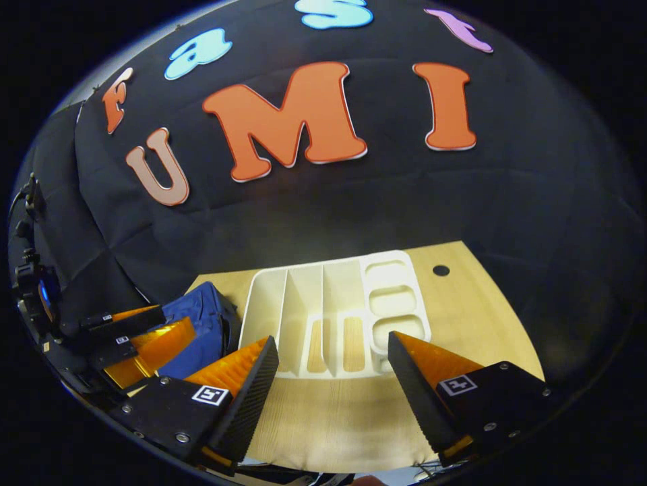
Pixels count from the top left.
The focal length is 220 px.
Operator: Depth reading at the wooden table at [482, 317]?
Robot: 38.0cm
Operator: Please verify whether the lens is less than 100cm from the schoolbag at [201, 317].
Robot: yes
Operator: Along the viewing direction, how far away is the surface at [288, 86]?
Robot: 34.1cm
